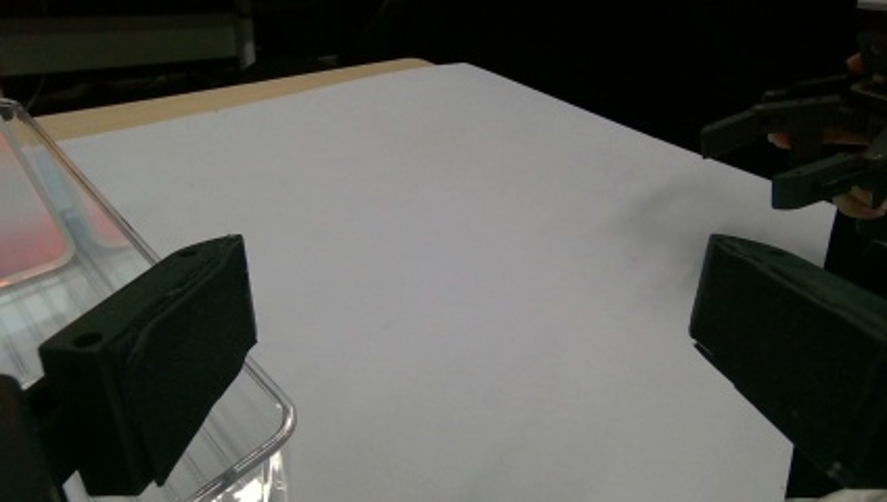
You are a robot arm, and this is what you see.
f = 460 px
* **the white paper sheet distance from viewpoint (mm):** 294
